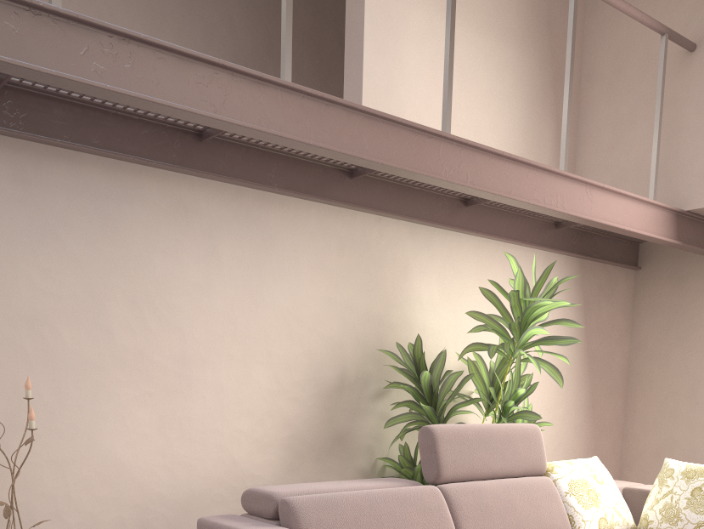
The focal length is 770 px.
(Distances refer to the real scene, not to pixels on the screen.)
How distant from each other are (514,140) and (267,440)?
2.65 m

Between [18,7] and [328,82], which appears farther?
[328,82]

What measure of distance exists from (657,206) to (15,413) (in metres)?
3.76

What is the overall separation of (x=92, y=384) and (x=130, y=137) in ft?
3.47

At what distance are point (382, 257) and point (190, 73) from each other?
1.72 meters

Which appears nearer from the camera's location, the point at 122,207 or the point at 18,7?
the point at 18,7

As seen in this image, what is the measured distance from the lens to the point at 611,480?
3.88m

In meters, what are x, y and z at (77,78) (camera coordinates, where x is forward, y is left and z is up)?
(2.69, 0.86, 0.56)

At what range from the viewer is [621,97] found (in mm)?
5551

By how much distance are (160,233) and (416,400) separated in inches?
59.5

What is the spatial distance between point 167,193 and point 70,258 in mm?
552

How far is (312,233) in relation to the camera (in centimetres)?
413

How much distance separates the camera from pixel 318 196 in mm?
4156

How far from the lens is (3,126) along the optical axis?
3.23 m

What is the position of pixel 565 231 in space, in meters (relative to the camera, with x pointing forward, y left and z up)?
(5.44, -1.43, 0.20)

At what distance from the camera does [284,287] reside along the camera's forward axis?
3984mm

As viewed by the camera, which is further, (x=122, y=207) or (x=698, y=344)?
(x=698, y=344)

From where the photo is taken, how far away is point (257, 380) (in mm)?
3818

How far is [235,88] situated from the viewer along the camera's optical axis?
3.09 meters

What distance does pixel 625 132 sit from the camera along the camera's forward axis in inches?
216

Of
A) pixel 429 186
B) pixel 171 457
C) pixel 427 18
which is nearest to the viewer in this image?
pixel 171 457

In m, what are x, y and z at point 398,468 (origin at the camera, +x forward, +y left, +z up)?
(4.17, -0.26, -1.10)

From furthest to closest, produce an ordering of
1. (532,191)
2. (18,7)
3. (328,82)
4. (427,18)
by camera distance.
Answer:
(328,82) > (427,18) > (532,191) > (18,7)
